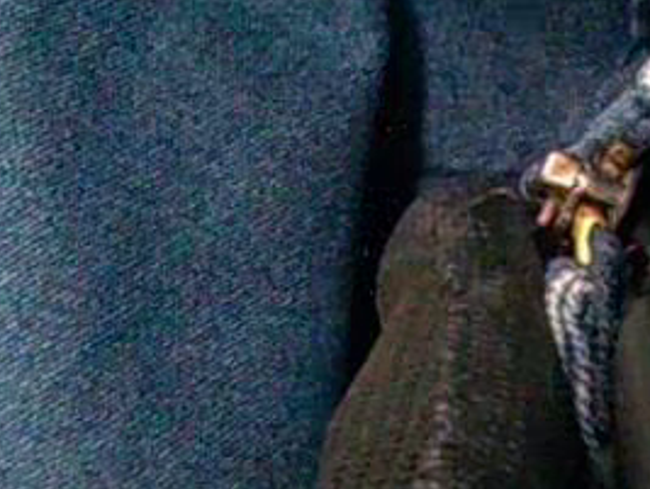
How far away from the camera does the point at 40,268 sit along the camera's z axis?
10.4cm

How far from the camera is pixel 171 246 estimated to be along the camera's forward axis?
10.4 cm

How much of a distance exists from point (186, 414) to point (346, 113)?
3.4 centimetres

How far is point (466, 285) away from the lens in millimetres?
71

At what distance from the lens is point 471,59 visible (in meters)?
0.105

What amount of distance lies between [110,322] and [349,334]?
0.078 feet

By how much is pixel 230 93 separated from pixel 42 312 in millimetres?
29

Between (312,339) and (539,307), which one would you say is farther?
(312,339)

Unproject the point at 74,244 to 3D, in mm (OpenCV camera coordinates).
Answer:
(-25, 0, 104)

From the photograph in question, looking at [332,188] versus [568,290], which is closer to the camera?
[568,290]

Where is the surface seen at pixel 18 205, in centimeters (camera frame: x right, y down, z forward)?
(-3.1, -0.4, 10.6)

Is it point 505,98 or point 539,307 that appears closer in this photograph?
point 539,307

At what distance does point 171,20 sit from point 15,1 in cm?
1.6

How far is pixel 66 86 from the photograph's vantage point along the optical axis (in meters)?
0.105

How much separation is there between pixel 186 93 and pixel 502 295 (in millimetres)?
49

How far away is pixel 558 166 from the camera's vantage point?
0.086 m

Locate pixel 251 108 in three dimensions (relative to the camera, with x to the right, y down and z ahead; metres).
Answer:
(-0.008, -0.015, 0.106)

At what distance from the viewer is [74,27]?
0.344ft

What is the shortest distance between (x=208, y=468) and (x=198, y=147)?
0.032 meters

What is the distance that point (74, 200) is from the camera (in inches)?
4.11

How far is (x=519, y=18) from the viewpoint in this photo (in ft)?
0.330
